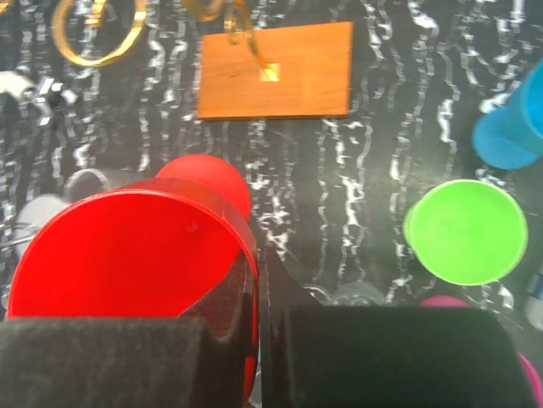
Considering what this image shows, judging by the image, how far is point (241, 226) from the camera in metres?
0.124

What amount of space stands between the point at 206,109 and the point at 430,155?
0.306 meters

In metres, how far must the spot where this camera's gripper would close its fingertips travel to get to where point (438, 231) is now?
0.259

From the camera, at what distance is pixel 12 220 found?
2.129 feet

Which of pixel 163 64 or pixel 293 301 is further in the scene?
pixel 163 64

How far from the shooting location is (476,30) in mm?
448

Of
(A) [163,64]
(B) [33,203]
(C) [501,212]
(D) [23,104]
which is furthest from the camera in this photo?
(D) [23,104]

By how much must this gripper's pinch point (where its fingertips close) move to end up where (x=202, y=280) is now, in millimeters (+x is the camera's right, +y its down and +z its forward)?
(-21, 17, 24)

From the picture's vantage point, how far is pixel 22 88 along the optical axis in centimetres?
61.0

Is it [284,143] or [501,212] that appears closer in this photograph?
[501,212]

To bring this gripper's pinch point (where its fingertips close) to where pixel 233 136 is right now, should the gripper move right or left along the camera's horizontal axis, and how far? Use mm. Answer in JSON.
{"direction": "left", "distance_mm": 43}

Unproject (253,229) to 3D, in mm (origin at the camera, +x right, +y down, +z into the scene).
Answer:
(-26, 37, 519)

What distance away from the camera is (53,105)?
0.625 meters

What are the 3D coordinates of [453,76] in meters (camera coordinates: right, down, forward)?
(0.223, -0.155, 0.454)

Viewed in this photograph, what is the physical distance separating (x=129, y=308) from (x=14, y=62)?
0.714m

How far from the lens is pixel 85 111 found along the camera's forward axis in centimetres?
60.9

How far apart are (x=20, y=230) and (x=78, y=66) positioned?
30.2 centimetres

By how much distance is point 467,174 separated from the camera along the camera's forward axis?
44.6cm

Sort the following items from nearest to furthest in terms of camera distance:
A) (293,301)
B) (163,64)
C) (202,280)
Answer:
(293,301) → (202,280) → (163,64)

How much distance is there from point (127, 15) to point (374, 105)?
42.4cm

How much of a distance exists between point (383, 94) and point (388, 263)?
0.216 m

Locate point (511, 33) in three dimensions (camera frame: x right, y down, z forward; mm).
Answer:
(282, -200, 438)

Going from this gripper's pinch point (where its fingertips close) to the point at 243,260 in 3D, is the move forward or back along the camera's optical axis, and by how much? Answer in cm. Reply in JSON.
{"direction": "back", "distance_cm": 2.6}

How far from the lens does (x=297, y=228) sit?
1.645 ft

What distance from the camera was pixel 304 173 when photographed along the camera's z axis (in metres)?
0.502

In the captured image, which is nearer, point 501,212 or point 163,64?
point 501,212

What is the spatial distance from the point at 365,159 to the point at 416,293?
17.9 cm
